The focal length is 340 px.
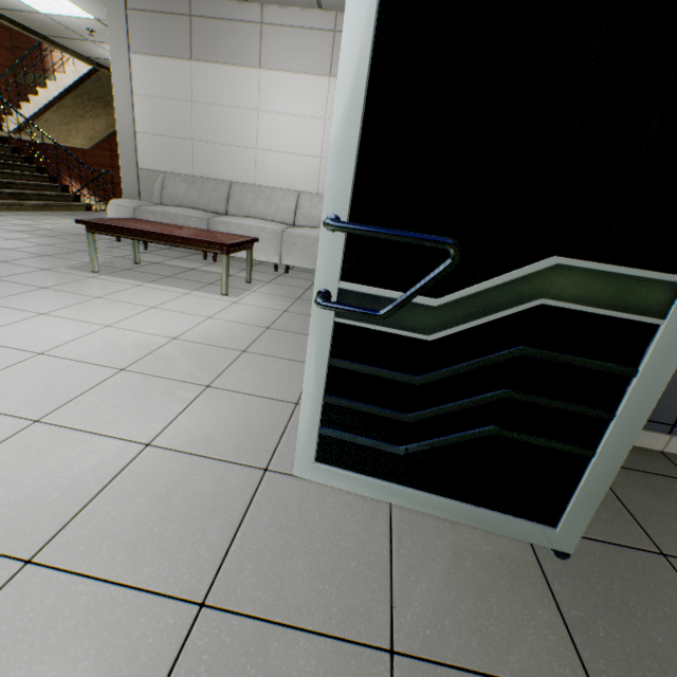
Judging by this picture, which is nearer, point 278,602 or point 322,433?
point 278,602

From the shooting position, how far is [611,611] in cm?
102

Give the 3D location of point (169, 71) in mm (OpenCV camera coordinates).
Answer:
(-2430, -3847, 4875)

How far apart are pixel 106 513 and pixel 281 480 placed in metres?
0.57

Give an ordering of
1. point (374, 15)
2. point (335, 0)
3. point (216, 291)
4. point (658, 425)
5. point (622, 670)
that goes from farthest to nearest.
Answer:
point (335, 0) → point (216, 291) → point (658, 425) → point (622, 670) → point (374, 15)

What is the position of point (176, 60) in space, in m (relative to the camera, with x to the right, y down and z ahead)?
(-2.31, -3.95, 4.82)

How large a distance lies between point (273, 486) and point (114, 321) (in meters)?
1.97

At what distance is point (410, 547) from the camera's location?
112 centimetres

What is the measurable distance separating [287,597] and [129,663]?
371 mm

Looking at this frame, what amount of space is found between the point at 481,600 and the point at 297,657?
0.55 metres

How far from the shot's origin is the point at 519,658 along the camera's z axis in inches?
34.4

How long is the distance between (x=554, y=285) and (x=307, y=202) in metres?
4.68

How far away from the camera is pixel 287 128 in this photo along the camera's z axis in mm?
4926

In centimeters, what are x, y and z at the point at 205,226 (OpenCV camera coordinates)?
(-184, -155, 470)

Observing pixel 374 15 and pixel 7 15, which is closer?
pixel 374 15

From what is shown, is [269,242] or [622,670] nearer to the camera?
[622,670]

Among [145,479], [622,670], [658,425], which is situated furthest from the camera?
[658,425]

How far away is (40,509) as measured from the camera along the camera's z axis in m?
1.07

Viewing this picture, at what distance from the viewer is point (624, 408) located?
0.97 meters

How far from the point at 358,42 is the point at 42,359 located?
2161mm

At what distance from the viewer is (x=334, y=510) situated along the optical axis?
1.22 metres

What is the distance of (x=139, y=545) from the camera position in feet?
3.31

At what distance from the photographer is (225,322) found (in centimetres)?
277
